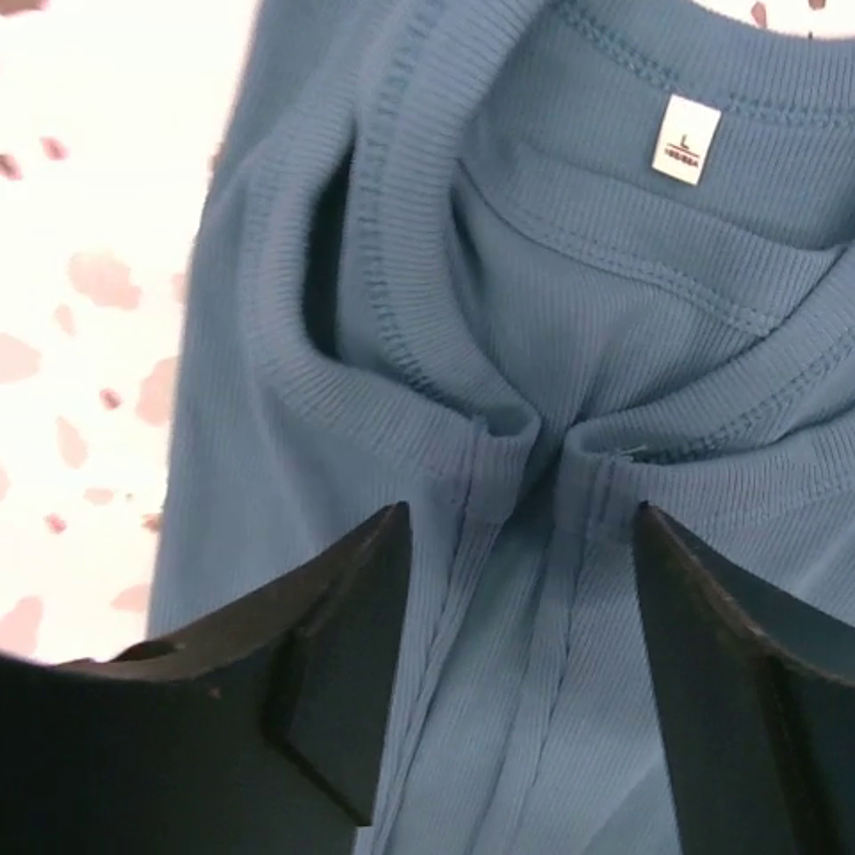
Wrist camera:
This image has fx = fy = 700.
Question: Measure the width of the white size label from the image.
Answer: about 1.1 cm

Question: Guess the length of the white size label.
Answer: about 1.6 cm

